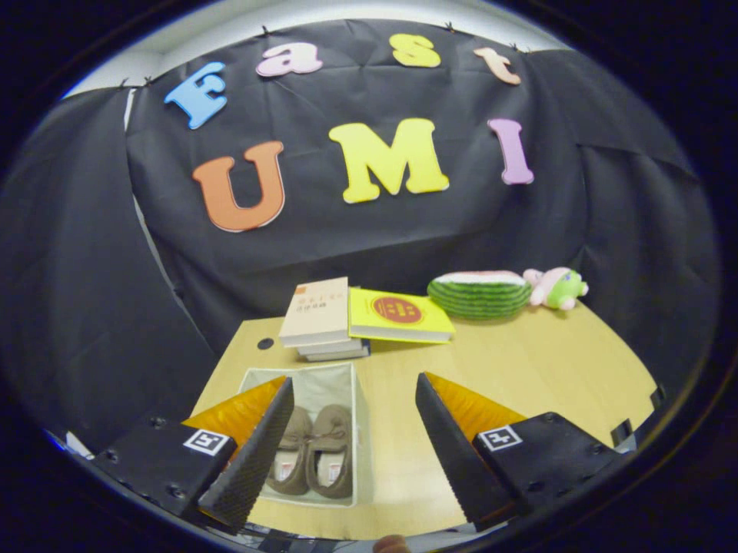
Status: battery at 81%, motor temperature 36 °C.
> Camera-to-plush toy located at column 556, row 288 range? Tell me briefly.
Estimated at 55.1cm.
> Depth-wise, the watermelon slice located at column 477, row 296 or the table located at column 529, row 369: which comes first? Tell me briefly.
The table, it seems.
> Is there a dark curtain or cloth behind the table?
Yes, a black cloth hangs behind the table.
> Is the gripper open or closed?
It is open.
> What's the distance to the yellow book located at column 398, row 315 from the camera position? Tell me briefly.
Estimated at 59.9cm.
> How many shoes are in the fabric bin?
Two shoes.
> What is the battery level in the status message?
The battery level is 81%.
